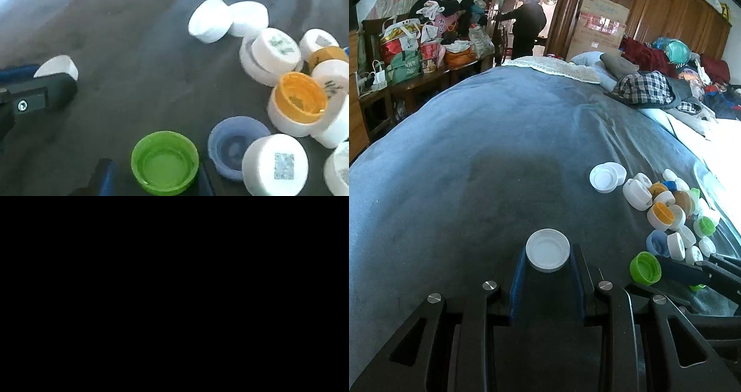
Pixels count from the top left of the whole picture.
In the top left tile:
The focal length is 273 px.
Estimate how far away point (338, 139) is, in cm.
10.9
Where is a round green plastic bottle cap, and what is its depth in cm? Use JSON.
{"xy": [165, 163], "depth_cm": 12.3}
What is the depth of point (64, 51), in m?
0.191
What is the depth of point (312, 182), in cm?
11.0
